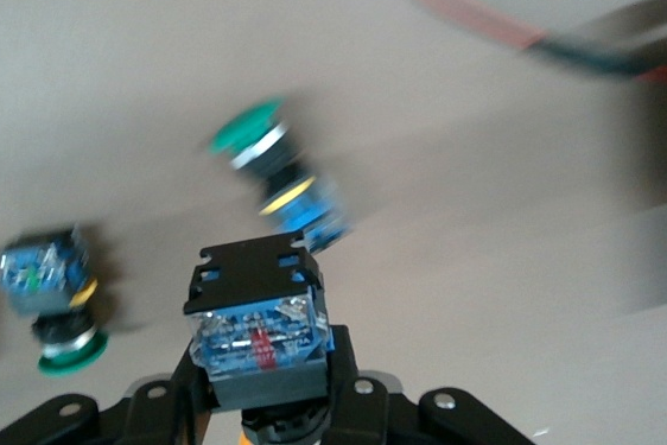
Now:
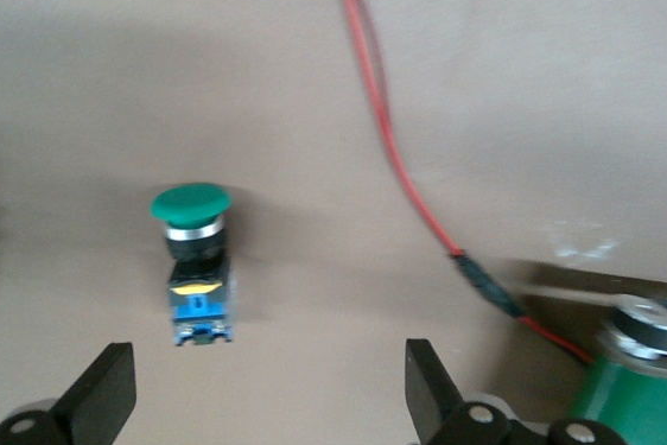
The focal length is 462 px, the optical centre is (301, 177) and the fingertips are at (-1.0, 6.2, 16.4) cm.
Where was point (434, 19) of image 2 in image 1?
out of view
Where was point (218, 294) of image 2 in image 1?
[317, 191]
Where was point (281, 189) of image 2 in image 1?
[324, 67]
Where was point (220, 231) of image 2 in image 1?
[287, 132]
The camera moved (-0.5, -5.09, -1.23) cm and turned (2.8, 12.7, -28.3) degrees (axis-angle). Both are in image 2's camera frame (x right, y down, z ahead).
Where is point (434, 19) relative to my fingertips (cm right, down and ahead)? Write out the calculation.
Same point in image 1: out of view, so can't triangulate
Estimated depth ≈ 22.7 cm
Right of the camera = (x − centre x) × depth ÷ focal length = (434 − 301) × 22.7 ÷ 462 = 6.5 cm
Down from the camera = (y − centre y) × depth ÷ focal length = (19 − 177) × 22.7 ÷ 462 = -7.8 cm
Offset = (right, down, depth) − fingertips = (6.5, -7.8, 22.7) − (-1.0, 6.2, 16.4) = (7.5, -14.0, 6.3) cm
Would closing now pinch that exact spot? no
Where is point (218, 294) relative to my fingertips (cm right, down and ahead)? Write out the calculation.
Same point in image 1: (317, 191)
Lens distortion: small
Corrected for the turn = (317, 191) rotated by (-2.8, -12.7, 28.3) degrees = (203, 194)
Disparity in y = 194 − 294 = -100 px
Pixels from centre = 194 − 177 = 17 px
Depth = (focal length × move down − pixels from centre × move ahead) ÷ disparity = (462 × (-5.09) − 17 × (-1.23)) ÷ (-100) = (-2351.58 − (-20.91)) ÷ (-100) = -2330.67 ÷ (-100) = 23.3 cm
Right of the camera = (x − centre x) × depth ÷ focal length = (218 − 301) × 23.3 ÷ 462 = -4.2 cm
Down from the camera = (y − centre y) × depth ÷ focal length = (294 − 177) × 23.3 ÷ 462 = 5.9 cm
Offset = (right, down, depth) − fingertips = (-4.2, 5.9, 23.3) − (-1.0, 6.2, 16.4) = (-3.2, -0.3, 6.9) cm
Would closing now pinch that exact spot? no
